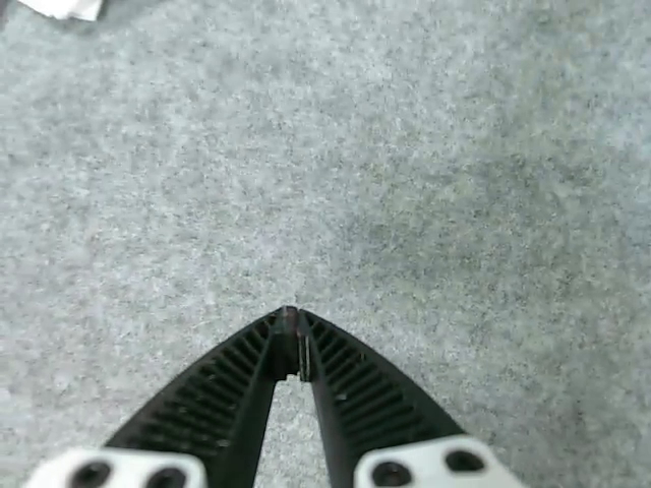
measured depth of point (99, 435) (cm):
16.9
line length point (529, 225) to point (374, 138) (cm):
6.5
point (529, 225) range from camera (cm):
17.0
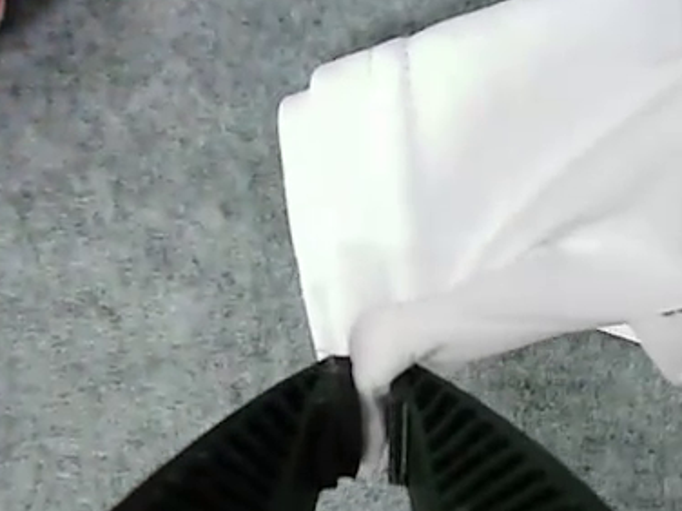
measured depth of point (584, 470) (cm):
18.8
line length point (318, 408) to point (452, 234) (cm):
5.5
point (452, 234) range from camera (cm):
15.7
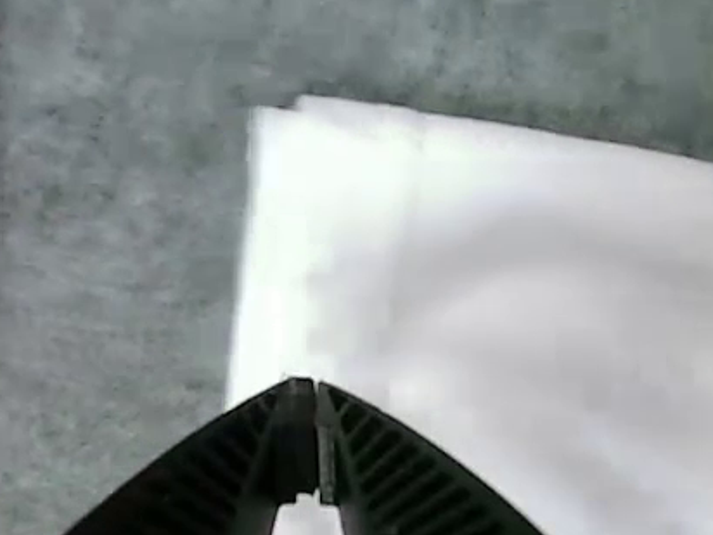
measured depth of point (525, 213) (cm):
13.7
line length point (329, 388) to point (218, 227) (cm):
3.6
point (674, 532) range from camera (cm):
15.5
